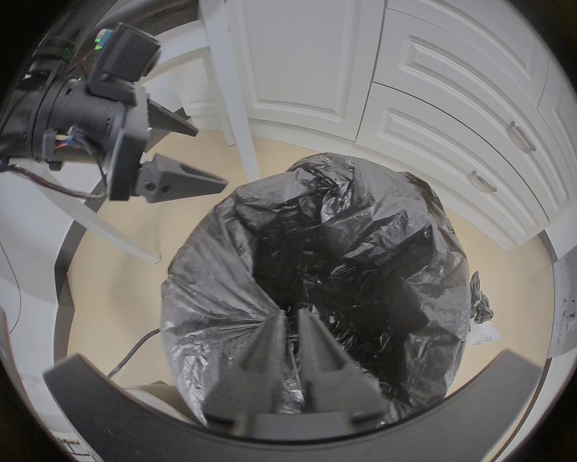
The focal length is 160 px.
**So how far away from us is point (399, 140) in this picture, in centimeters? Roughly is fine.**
33 cm, roughly.

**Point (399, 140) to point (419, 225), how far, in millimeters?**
About 380 mm.

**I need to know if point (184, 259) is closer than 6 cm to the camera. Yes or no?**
No.

